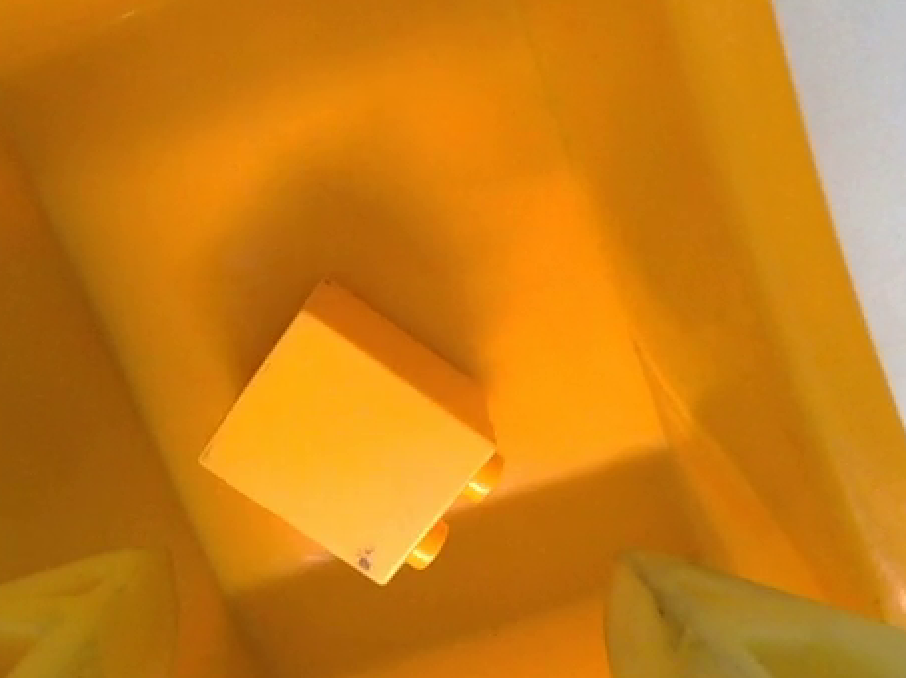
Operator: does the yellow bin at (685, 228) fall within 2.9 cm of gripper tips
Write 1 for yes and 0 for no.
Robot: 0
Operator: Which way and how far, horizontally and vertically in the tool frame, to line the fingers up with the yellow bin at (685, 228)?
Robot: 3.5 cm to the right; 3.8 cm up
